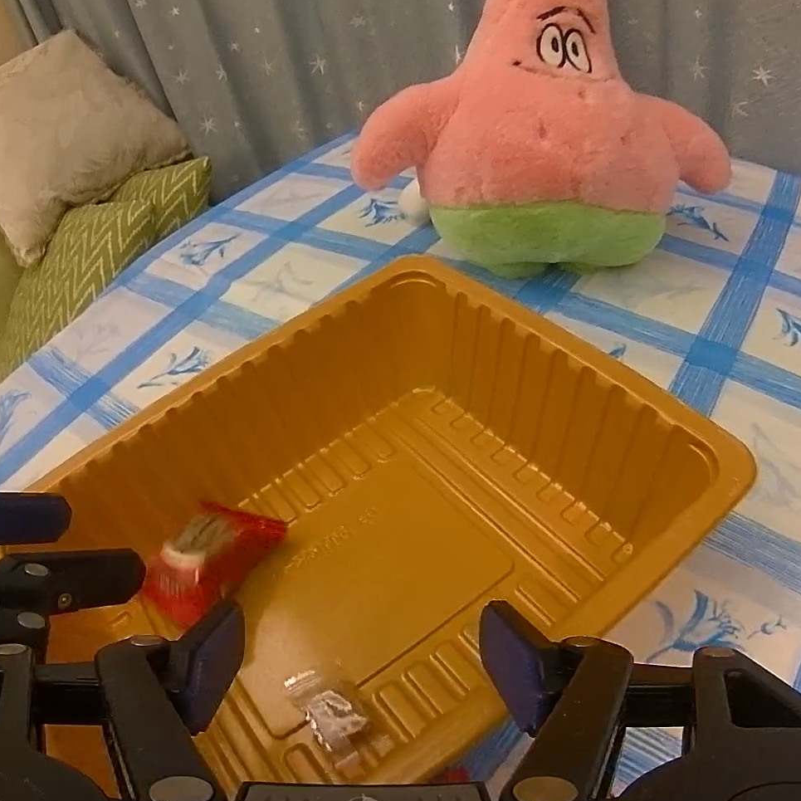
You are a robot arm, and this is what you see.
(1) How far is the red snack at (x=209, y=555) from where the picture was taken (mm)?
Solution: Approximately 267 millimeters.
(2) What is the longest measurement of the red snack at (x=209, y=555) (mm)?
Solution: Approximately 62 millimeters.
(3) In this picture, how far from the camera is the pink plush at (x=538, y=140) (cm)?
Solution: Approximately 30 centimeters.
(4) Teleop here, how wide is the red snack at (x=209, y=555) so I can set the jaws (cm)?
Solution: Approximately 4 centimeters.
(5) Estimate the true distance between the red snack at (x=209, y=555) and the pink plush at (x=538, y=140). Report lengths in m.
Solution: Approximately 0.28 meters.
